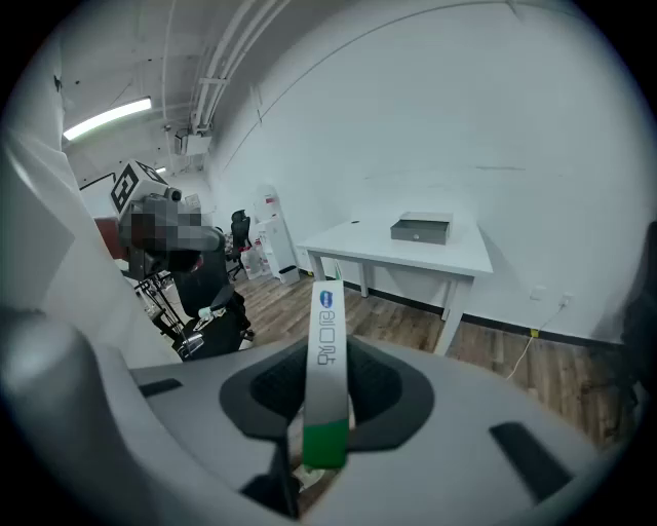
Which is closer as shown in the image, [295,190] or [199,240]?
[199,240]

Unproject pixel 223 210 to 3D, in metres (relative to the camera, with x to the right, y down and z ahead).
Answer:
(-2.881, -1.426, 3.664)

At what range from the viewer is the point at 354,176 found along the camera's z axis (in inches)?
41.76

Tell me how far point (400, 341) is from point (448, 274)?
74.3cm

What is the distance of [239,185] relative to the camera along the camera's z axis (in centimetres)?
241.9

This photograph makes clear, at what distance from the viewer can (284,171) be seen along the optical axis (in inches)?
60.34

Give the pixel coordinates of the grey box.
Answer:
(421, 229)

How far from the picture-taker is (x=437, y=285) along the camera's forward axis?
0.967m

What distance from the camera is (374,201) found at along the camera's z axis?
1054 mm

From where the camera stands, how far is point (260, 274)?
7.946 ft

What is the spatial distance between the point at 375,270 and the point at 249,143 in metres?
2.360

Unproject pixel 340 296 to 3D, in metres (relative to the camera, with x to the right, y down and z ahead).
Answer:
(0.008, 0.024, 0.106)

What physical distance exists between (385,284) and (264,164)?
200.4 cm

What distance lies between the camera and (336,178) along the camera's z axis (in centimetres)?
117.3

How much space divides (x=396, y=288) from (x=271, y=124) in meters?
2.138

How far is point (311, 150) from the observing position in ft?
3.933

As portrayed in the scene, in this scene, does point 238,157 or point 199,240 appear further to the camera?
point 238,157

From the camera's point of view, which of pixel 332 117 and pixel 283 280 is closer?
pixel 332 117
